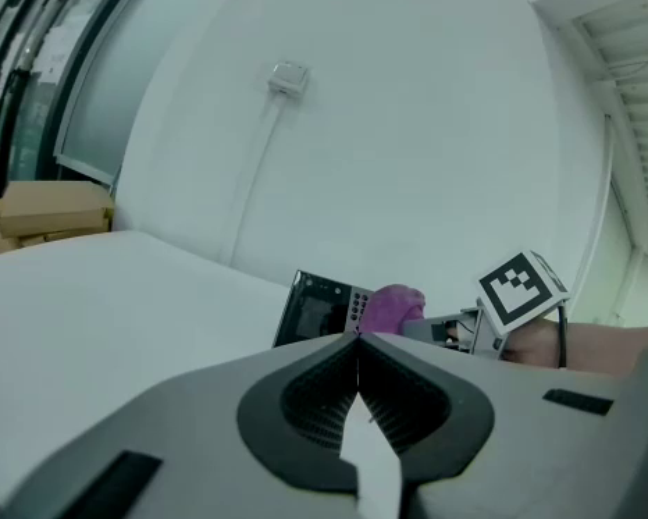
I need to know if the point at (523, 355) is closer than 90 mm to the camera. Yes or no?
Answer:
no
Which is farther from the spot the photo was taken from, the point at (515, 327) or the point at (249, 116)?
Answer:
the point at (249, 116)
Let me know the depth of the point at (270, 125).
Answer:
about 462 mm
Which is farther out, the point at (313, 280) or the point at (255, 308)?
Answer:
the point at (255, 308)
Could you estimate how far the point at (259, 167) is from the camera?
Answer:
about 491 mm
Kindly provide the distance between the point at (313, 280) and the point at (515, 327).
Answer:
about 266 mm
